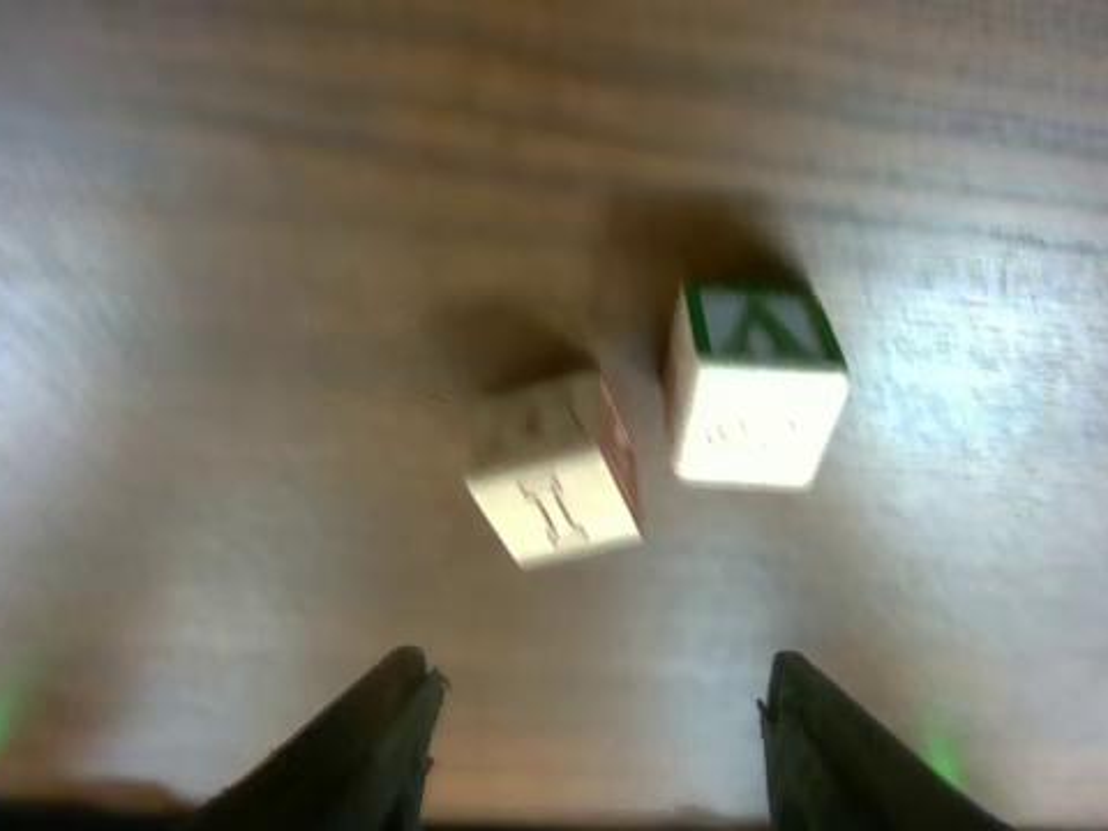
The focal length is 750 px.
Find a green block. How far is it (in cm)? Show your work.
Position in the image: (755, 324)
Edge pixels: (690, 324), (828, 327)
Apparent span = sqrt((828 - 690)**2 + (327 - 324)**2) = 138 px
Physical span ~ 2.9 cm
Distance from the camera = focal length * physical span / apparent span = 750 * 2.9 / 138 = 15.8 cm
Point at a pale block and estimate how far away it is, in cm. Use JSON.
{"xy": [550, 483], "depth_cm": 15.7}
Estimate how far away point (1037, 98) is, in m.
0.137
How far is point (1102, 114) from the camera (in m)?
0.139
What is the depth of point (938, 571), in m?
0.228
